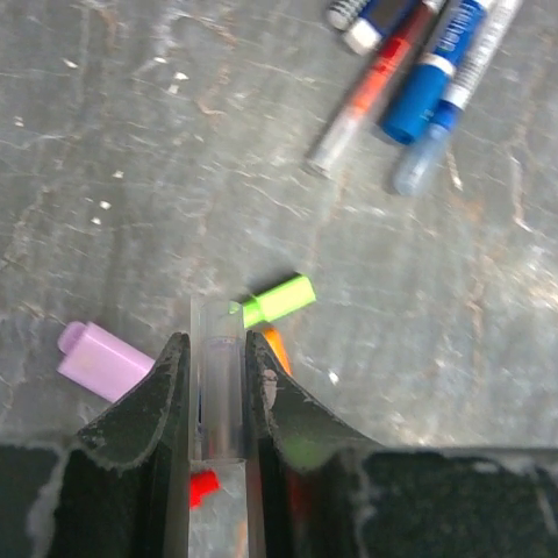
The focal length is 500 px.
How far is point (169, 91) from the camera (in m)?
0.204
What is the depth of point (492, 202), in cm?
24.5
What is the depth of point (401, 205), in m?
0.234
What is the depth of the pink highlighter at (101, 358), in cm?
20.5
